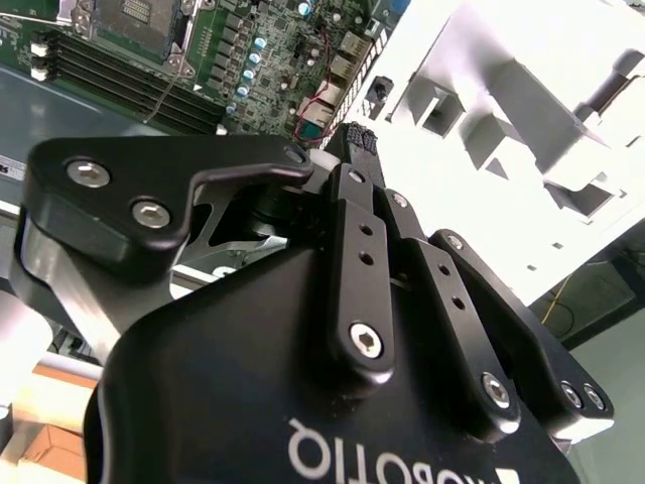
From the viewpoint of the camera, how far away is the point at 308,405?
0.064m

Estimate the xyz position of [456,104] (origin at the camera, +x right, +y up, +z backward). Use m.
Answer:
(0.109, 0.109, -0.320)

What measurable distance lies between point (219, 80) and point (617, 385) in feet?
6.453

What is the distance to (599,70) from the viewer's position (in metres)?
0.317

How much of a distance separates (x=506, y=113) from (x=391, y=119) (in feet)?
0.314

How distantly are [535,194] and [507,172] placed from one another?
0.046 meters

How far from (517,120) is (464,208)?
0.147 metres

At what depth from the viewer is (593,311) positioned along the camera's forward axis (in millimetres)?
1709

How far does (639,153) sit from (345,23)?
30.1 centimetres

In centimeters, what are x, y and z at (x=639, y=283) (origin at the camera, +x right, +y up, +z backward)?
(108.5, -14.7, -134.1)

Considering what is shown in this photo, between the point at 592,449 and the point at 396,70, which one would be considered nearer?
the point at 396,70

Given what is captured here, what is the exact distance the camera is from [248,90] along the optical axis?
1.071ft

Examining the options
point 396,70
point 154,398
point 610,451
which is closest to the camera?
point 154,398

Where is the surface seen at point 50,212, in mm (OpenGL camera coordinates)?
(-48, 5, -71)

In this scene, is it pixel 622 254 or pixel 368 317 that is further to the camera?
pixel 622 254

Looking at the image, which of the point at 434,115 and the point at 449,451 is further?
the point at 434,115

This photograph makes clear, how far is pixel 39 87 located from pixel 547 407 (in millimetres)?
406

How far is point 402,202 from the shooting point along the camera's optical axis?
13.6 centimetres

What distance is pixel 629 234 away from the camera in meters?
1.413

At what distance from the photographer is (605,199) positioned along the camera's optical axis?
0.353 meters

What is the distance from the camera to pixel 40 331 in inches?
16.29

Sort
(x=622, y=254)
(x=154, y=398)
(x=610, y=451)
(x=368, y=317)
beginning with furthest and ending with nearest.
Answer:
(x=610, y=451), (x=622, y=254), (x=368, y=317), (x=154, y=398)

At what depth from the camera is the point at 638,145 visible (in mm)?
363
